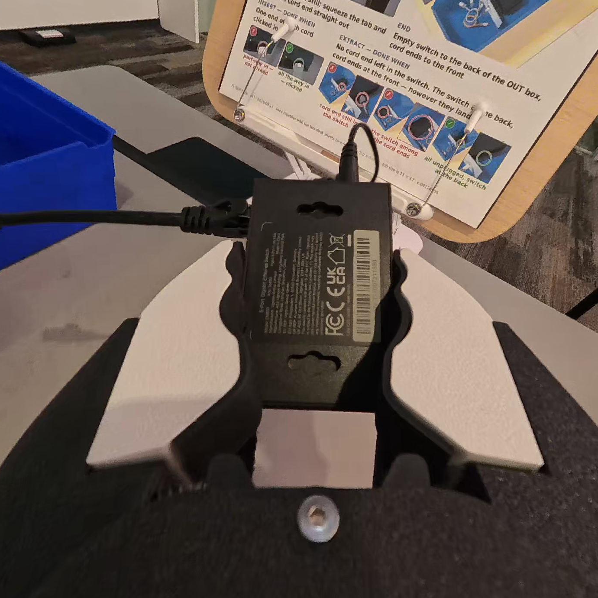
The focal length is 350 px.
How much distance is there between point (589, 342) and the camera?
42.5cm

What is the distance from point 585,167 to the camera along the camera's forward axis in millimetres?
2719

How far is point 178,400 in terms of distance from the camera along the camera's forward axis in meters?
0.072

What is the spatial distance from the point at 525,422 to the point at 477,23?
29.8cm

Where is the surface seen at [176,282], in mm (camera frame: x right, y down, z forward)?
(-35, -5, 104)

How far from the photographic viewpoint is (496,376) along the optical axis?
7.4cm

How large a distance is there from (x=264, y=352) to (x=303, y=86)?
28.4cm

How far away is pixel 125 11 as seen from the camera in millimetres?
2656

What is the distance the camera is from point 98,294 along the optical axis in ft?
1.132

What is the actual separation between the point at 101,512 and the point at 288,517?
1.12 inches

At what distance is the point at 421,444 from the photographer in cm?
6.7

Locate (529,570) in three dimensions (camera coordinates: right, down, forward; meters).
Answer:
(0.029, 0.034, 0.045)

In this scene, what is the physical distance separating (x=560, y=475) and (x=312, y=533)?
1.66 inches

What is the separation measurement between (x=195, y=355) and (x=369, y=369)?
5.7cm

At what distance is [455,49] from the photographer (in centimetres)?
24.8

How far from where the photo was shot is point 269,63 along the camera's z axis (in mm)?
314

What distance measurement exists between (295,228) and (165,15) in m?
3.769

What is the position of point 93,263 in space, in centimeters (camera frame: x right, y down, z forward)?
(-20.6, -3.7, 36.6)
